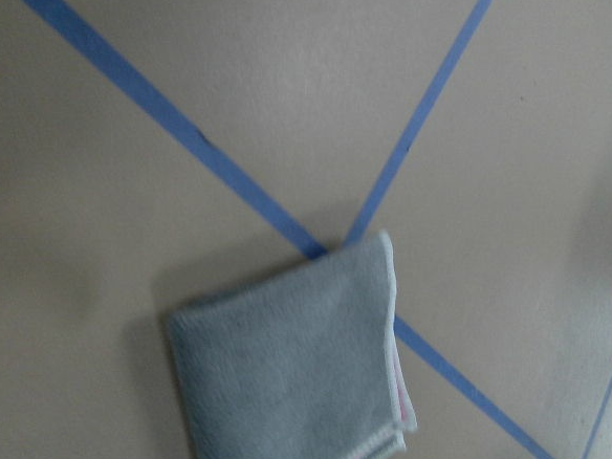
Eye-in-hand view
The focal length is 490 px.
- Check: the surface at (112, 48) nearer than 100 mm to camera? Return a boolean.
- False
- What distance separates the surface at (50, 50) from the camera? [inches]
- 6.7 in.
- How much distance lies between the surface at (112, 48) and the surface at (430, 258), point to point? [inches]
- 8.4 in.
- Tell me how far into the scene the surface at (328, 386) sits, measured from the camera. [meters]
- 0.251 m.
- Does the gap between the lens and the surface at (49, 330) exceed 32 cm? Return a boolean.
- False
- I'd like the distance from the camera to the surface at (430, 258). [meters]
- 0.305 m.
